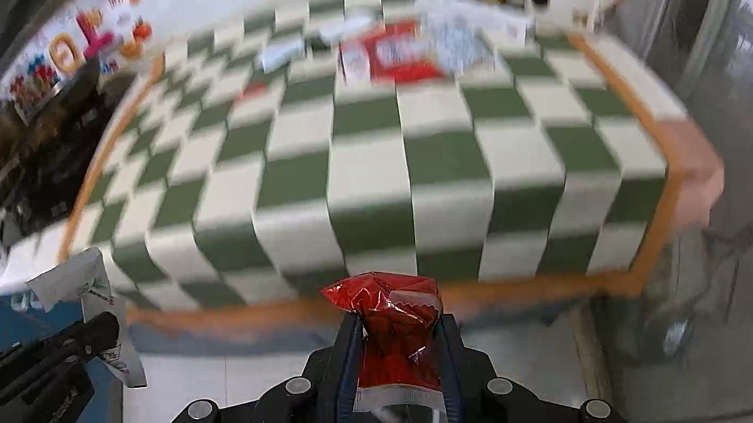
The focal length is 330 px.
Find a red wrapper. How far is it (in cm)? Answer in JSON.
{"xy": [398, 308], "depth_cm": 11.9}
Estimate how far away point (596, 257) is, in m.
0.377
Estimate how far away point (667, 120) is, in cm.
31.4
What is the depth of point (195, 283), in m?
0.354
